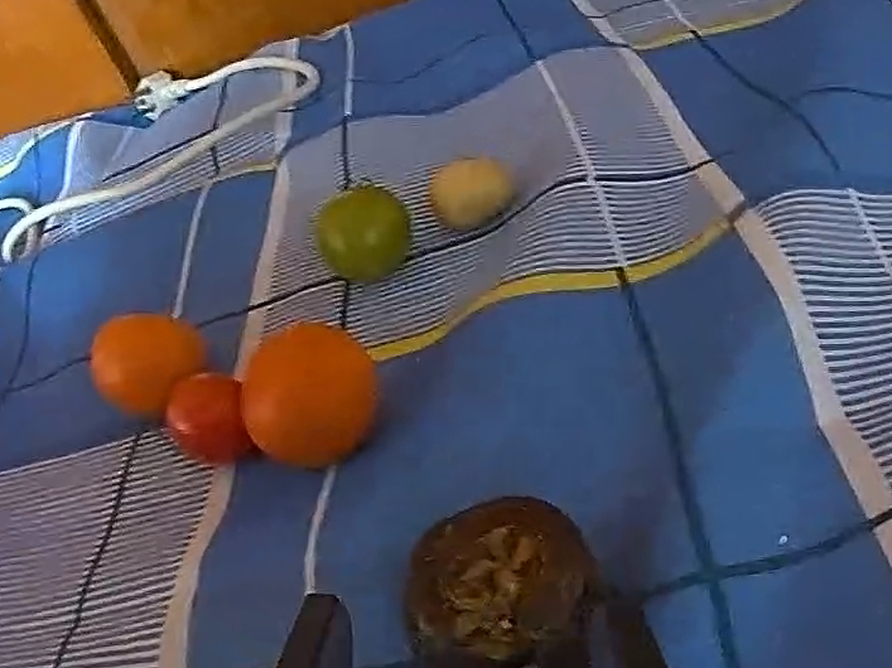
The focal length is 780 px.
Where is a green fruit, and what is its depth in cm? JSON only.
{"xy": [362, 230], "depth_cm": 25.3}
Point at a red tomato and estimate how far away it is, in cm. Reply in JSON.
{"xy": [202, 411], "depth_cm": 21.7}
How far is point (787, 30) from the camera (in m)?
0.292
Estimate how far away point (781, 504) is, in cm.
15.6
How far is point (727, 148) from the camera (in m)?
0.252
